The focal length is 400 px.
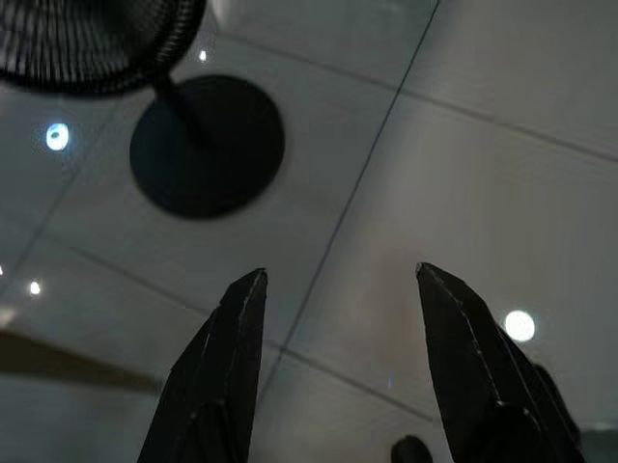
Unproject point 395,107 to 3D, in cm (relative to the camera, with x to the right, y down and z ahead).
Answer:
(16.0, -25.3, 80.1)

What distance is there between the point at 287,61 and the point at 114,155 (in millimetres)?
432

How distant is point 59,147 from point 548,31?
1104 mm

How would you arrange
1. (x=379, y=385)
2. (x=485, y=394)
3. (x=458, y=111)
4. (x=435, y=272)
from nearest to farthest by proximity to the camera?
(x=485, y=394) → (x=435, y=272) → (x=379, y=385) → (x=458, y=111)

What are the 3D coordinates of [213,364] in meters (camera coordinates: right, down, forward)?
(-0.019, 0.025, 0.075)

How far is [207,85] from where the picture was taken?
857 millimetres

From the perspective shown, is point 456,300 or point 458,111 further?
point 458,111

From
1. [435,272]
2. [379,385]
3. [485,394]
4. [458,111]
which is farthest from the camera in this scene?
[458,111]

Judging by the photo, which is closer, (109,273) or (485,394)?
(485,394)

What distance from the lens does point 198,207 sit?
80.6cm

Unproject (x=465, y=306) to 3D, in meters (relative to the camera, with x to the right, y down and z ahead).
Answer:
(0.033, 0.016, 0.087)

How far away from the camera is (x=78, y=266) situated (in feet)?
2.672

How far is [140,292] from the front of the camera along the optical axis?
2.586 ft

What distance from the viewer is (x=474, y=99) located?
78.9 centimetres

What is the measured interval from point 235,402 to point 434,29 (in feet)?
3.036

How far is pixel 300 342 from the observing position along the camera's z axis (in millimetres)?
687

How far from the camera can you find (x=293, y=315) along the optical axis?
70.6 cm

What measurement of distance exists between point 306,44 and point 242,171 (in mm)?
311

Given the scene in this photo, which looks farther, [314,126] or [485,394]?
[314,126]

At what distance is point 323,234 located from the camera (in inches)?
29.66

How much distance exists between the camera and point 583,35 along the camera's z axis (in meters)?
0.818

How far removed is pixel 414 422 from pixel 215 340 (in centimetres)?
61.9

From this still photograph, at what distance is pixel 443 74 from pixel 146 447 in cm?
85.9
